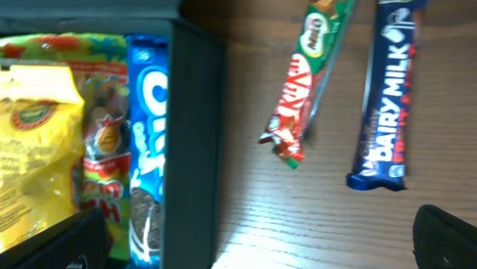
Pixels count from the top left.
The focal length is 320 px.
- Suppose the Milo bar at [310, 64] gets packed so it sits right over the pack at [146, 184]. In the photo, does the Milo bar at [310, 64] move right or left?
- Left.
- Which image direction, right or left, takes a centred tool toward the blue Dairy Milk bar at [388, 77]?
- Right.
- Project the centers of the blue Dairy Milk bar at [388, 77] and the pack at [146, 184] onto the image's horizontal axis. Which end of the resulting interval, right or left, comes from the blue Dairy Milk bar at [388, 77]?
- Right.
